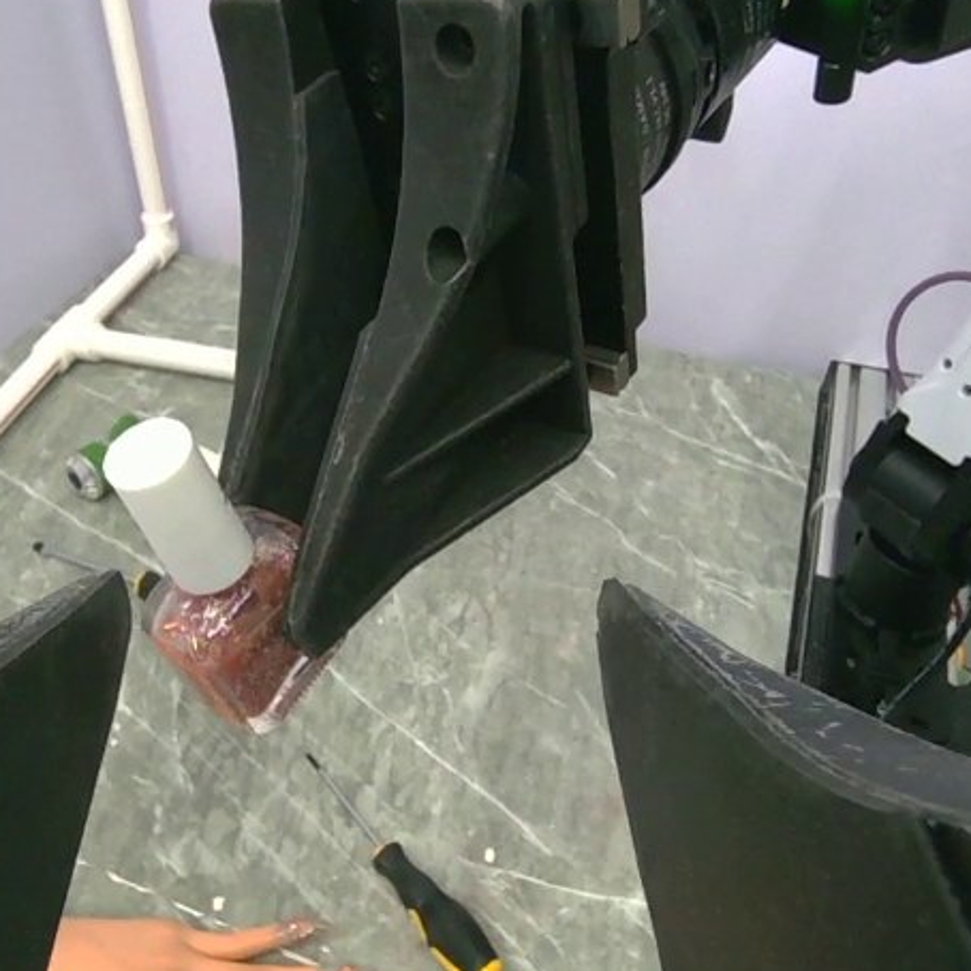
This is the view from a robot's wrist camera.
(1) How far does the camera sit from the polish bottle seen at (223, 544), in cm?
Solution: 16
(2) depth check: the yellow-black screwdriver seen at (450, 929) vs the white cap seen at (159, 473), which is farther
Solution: yellow-black screwdriver
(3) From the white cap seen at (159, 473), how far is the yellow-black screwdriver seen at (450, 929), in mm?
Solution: 365
